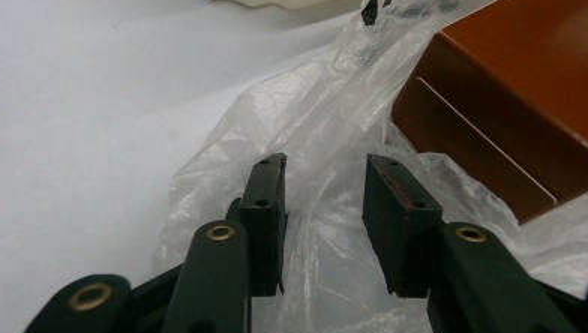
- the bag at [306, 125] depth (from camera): 0.113 m
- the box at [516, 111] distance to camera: 0.080 m
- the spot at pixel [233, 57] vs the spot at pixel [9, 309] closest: the spot at pixel [9, 309]
